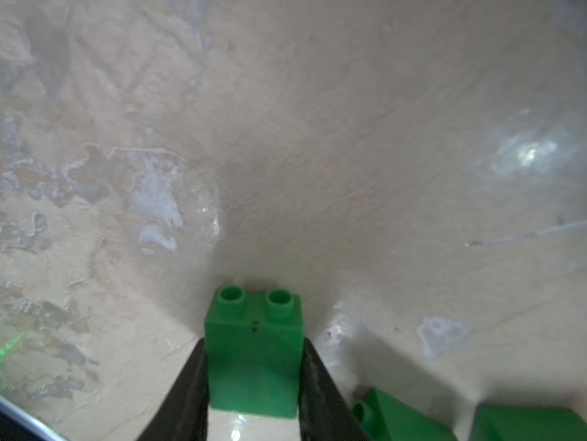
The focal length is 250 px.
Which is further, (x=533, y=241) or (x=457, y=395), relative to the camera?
(x=457, y=395)

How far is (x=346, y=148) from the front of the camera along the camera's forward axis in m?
0.075

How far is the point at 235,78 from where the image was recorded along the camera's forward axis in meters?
0.068

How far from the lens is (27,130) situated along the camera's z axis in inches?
2.74

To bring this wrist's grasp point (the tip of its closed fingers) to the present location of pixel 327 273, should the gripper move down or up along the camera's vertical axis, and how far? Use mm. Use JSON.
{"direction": "up", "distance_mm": 31}

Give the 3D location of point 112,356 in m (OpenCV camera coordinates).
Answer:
(-0.082, 0.058, 0.102)

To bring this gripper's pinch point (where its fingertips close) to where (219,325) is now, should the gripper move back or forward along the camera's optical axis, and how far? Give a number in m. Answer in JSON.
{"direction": "back", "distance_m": 0.018}

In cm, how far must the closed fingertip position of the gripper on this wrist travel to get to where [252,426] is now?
4.7

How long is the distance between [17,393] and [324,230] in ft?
0.578

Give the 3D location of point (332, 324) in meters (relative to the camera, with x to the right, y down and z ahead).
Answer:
(0.014, 0.036, 0.096)

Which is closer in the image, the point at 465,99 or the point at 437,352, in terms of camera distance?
the point at 465,99

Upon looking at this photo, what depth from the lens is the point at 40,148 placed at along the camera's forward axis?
0.235 ft

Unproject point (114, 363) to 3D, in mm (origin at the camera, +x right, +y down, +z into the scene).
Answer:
(-82, 61, 103)

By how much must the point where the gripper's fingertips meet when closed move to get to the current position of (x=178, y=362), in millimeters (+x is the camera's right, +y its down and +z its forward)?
(-35, 10, 8)

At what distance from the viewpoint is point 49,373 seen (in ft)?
0.347

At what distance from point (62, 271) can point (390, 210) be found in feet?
0.410

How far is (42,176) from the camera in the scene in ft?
0.245

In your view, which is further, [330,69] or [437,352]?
[437,352]

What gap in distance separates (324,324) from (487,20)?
9.4cm

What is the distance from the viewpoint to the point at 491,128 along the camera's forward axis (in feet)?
0.247

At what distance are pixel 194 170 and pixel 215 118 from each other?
0.017 meters

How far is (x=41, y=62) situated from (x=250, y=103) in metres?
0.066

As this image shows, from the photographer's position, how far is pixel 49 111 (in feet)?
0.223

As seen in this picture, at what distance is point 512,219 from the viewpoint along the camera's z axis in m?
0.084
